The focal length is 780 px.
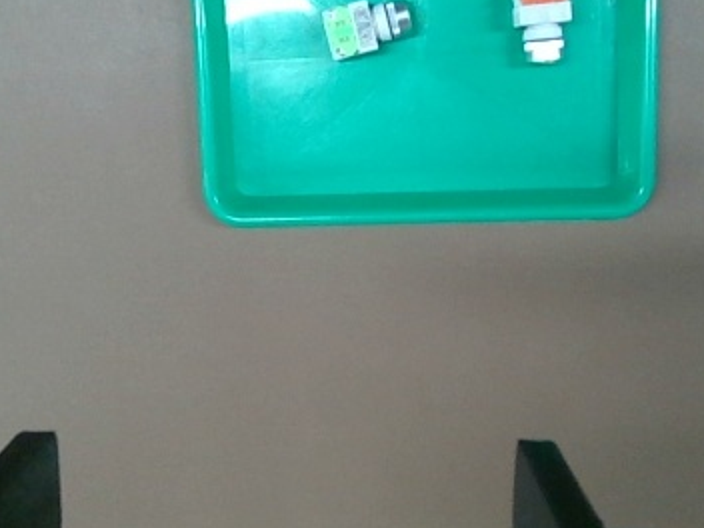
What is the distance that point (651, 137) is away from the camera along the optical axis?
56.4cm

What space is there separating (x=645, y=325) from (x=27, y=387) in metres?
0.51

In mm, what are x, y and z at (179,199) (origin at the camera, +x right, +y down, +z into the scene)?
(-138, -52, 614)

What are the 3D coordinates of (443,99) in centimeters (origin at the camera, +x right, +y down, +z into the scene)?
(6.9, -12.7, 58.6)

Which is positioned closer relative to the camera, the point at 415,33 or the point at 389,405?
the point at 415,33

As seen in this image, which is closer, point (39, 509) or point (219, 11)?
point (39, 509)

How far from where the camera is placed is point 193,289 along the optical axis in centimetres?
63.2

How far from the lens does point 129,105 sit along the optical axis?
1.958 ft

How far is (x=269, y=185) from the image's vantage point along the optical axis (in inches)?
23.98

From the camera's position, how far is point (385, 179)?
1.981 feet

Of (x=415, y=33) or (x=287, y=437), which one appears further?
(x=287, y=437)

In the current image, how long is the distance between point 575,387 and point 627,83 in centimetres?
24.4

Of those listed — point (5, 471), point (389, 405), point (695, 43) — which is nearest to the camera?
point (5, 471)

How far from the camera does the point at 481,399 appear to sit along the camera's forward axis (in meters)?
0.64

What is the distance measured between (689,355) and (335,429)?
290 millimetres

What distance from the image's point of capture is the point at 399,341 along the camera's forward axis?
63.5 centimetres

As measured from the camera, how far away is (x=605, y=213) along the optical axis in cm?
58.1

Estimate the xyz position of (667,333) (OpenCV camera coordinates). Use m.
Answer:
(0.249, 0.054, 0.624)

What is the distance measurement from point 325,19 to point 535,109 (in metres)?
0.17

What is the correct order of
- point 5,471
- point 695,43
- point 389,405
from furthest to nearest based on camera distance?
point 389,405
point 695,43
point 5,471

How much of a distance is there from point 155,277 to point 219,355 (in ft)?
0.27

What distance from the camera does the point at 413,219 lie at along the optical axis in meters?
0.59

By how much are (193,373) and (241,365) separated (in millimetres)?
41
